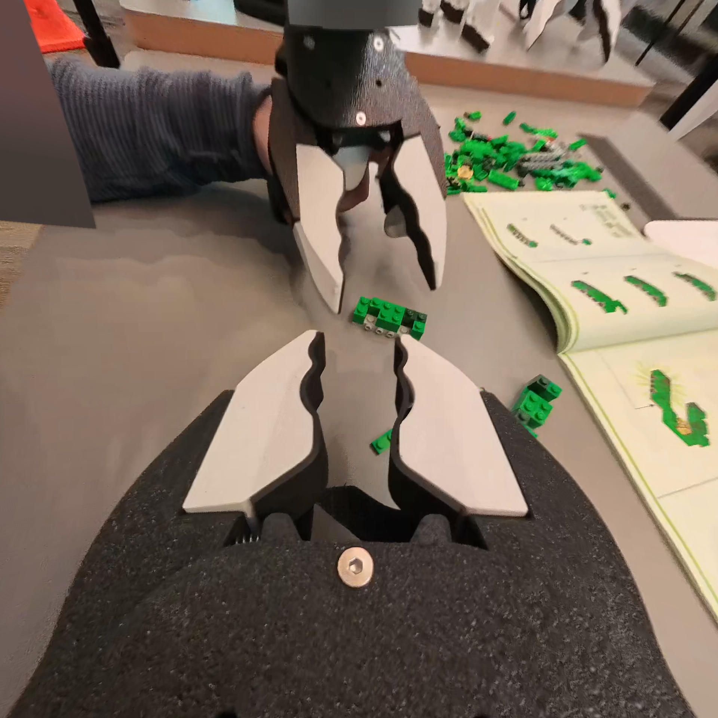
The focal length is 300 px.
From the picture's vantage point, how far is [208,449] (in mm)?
74

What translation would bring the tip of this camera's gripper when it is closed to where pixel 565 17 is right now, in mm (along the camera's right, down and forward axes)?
(407, -662, 450)

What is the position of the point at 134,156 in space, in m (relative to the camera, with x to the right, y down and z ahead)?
(-0.155, -0.139, 0.208)

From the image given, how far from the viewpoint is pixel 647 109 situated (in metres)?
2.44

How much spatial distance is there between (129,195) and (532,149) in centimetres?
43.9

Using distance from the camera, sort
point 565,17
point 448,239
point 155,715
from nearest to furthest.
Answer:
point 155,715
point 448,239
point 565,17

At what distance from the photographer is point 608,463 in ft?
0.62

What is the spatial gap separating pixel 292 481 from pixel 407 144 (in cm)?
20.1

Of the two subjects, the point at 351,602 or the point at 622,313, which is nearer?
the point at 351,602

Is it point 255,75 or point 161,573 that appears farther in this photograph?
point 255,75

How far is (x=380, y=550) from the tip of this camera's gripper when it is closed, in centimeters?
10.1

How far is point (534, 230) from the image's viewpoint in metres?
0.29

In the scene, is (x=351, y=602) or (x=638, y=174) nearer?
(x=351, y=602)

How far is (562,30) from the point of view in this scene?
0.55 m

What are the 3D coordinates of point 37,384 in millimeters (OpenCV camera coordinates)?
(-174, 14, 163)

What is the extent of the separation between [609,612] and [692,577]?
0.20 metres

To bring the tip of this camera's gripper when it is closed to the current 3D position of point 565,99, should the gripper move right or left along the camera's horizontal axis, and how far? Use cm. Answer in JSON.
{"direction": "right", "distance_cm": 32.0}

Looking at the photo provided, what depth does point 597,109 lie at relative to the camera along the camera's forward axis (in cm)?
47.0

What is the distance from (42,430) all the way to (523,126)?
1.857 feet

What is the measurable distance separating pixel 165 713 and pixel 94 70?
12.57 inches

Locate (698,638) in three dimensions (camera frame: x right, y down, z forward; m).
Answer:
(0.171, 0.140, 0.151)

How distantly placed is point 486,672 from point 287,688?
0.03 m

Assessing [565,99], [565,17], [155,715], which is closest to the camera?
[155,715]

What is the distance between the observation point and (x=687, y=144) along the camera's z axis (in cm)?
220.9

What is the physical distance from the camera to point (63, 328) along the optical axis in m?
0.18

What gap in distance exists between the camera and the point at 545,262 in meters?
0.26

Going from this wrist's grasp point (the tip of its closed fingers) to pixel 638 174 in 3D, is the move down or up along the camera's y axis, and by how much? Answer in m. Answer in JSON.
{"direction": "up", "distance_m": 0.226}
